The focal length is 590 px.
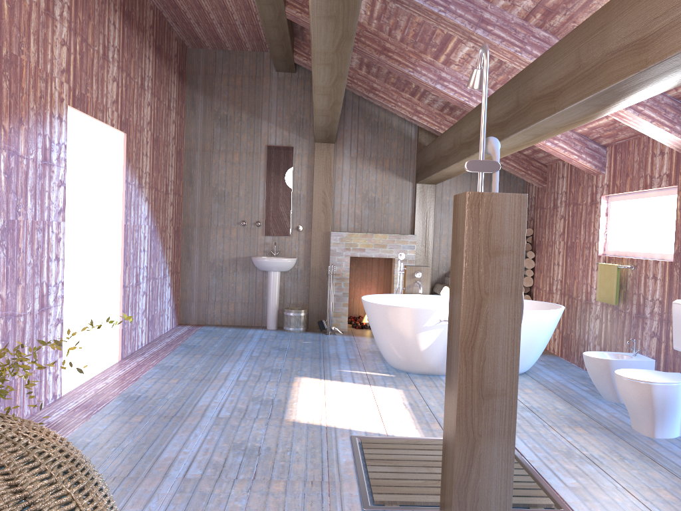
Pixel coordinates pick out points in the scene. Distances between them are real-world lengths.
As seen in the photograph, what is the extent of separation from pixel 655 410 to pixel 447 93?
329cm

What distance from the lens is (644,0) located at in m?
2.37

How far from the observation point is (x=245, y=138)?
7798mm

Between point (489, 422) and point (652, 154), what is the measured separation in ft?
11.3

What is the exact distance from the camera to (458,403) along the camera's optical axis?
2.48 m

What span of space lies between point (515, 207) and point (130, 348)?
15.1ft

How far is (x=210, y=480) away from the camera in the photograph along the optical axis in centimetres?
300

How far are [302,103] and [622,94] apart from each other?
18.1 ft

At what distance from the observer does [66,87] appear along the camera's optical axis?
427cm

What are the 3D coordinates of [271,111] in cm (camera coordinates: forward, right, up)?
(780, -91, 190)

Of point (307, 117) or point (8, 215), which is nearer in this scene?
point (8, 215)

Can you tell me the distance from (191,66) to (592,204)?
5.23 m

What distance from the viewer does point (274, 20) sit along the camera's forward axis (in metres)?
5.89

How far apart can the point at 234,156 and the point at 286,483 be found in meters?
5.51

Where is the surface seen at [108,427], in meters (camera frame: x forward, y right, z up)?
(3.73, -1.47, -1.09)

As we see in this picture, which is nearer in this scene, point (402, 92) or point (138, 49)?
point (138, 49)

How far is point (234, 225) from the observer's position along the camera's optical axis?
7.84m

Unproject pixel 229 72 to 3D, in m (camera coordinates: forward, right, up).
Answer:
(7.75, -1.46, 2.41)

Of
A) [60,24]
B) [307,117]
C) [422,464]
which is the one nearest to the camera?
[422,464]

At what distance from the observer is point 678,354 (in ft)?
14.5

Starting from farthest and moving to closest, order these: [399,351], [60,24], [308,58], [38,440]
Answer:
[308,58]
[399,351]
[60,24]
[38,440]

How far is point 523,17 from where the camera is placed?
4074 mm

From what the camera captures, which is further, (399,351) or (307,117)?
(307,117)
